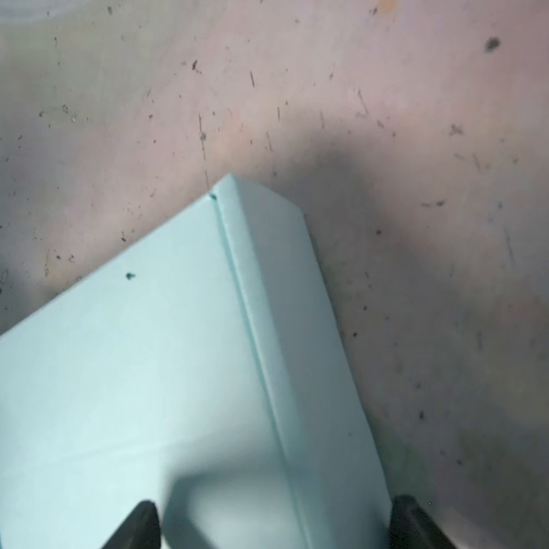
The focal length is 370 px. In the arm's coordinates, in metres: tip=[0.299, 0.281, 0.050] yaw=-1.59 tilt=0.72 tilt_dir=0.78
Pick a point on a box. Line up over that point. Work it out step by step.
Box: pixel (142, 407)
Where the gripper would land: (264, 518)
Gap right in the picture ≈ -0.034 m
Gap up in the picture ≈ 0.023 m
Picture right, in the arm's axes = (cos(yaw), sin(yaw)) = (cos(-1.59), sin(-1.59)) = (-0.019, -1.000)
Picture up, in the arm's axes = (-sin(yaw), cos(yaw)) = (1.000, -0.019)
Move = gap right · picture right + gap up · picture up = -0.034 · (-0.019, -1.000) + 0.023 · (1.000, -0.019) = (0.024, 0.034) m
Target = tip + move = (0.299, 0.281) + (0.024, 0.034) = (0.323, 0.315) m
Length of the move = √(0.024² + 0.034²) = 0.042 m
Lined up to begin with (within 0.02 m)? 0.042 ≥ 0.02, so no
